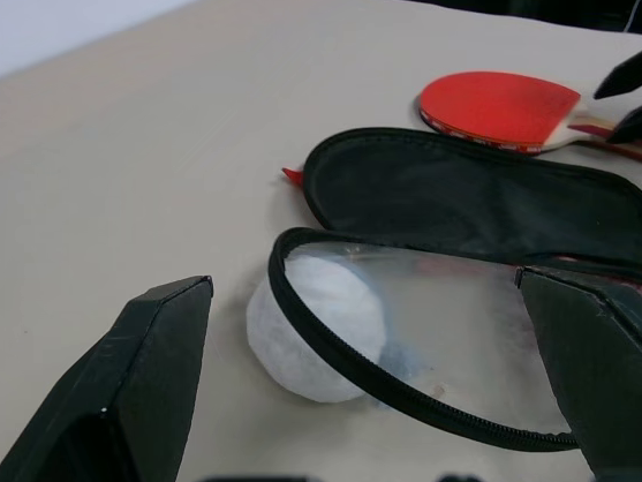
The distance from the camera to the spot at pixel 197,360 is 93 mm.
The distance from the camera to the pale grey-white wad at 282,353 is 186 mm.
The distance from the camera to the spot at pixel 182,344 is 83 mm.
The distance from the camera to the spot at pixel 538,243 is 274 mm.
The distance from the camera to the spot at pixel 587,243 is 275 mm.
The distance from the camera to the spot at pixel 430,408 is 142 mm.
